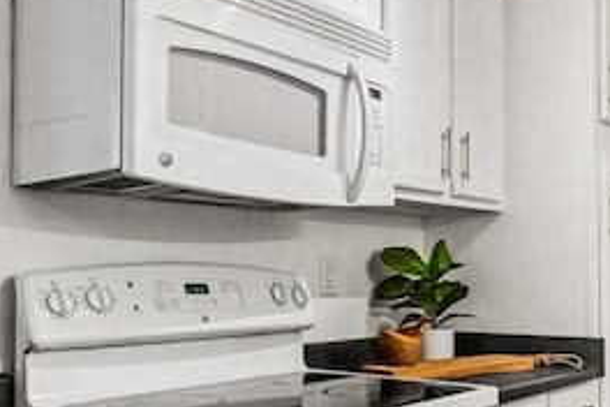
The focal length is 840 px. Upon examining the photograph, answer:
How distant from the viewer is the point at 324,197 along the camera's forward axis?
1.88 meters

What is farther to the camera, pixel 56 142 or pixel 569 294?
pixel 569 294

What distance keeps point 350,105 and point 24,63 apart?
680mm

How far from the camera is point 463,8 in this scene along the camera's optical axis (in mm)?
2513

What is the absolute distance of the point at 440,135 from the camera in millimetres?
2393

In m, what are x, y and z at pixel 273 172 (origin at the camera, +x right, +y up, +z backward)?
(-0.06, 0.06, -1.76)

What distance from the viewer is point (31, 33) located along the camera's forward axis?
67.3 inches

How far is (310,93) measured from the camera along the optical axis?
1864mm

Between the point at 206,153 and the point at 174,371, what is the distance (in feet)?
1.71

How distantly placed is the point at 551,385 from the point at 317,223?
80cm

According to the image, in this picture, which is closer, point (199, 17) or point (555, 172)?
point (199, 17)

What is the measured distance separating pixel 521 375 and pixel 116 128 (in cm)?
130

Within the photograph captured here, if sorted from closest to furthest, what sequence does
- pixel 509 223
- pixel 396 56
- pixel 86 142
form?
pixel 86 142 < pixel 396 56 < pixel 509 223

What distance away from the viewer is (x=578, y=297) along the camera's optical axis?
2454 millimetres

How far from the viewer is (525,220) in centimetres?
260

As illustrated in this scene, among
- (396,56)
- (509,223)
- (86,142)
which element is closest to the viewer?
(86,142)

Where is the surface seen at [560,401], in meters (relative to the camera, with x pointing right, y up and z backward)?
(0.70, -0.54, -2.19)

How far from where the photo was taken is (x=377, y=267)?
2627mm

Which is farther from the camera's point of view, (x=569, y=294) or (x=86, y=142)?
(x=569, y=294)

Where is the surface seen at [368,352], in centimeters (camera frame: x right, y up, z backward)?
(19, -45, -250)

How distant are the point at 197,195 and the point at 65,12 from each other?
0.44 m

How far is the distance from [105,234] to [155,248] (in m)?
0.13

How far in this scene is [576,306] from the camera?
246 cm
